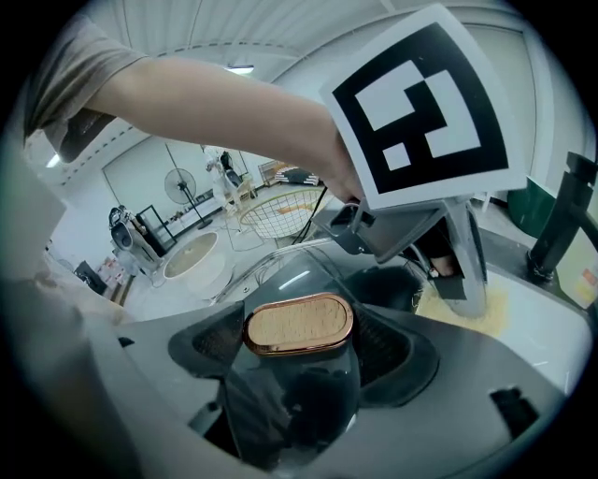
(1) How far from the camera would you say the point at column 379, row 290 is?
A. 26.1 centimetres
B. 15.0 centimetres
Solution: B.
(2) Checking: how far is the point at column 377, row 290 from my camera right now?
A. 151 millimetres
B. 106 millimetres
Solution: A.
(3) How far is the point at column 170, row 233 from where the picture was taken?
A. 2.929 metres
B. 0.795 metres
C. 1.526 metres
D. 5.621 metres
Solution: A.
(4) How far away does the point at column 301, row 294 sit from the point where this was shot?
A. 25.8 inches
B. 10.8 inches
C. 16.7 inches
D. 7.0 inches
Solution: D.
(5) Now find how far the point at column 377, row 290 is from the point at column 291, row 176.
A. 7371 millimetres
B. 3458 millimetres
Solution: B.
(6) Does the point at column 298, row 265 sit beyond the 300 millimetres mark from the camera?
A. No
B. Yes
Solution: A.
